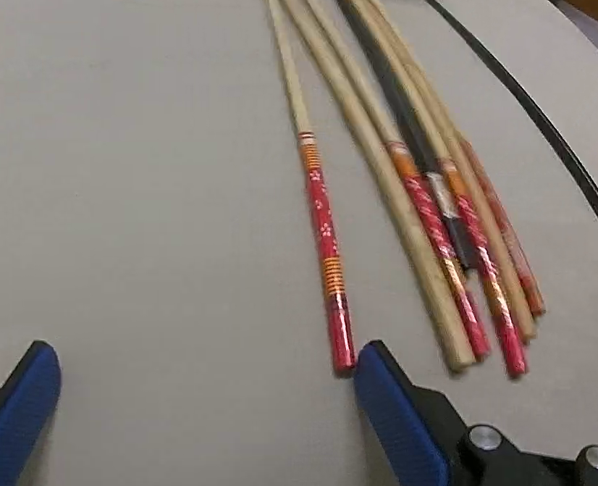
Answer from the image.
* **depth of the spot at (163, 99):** 16.6cm.
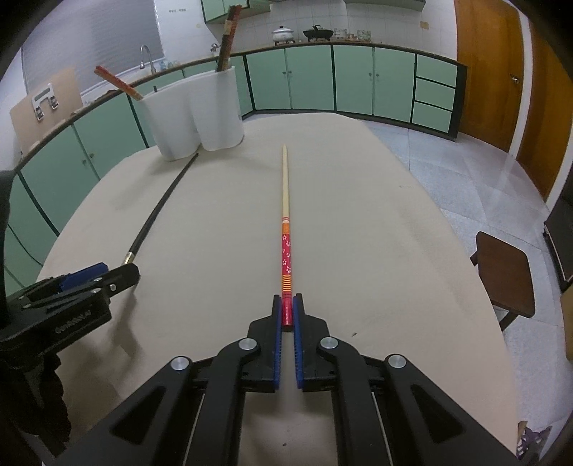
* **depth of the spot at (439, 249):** 13.9cm.
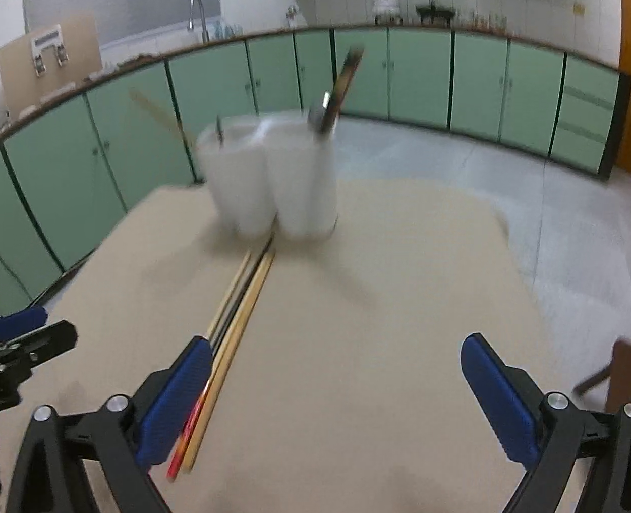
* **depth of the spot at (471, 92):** 160.6cm.
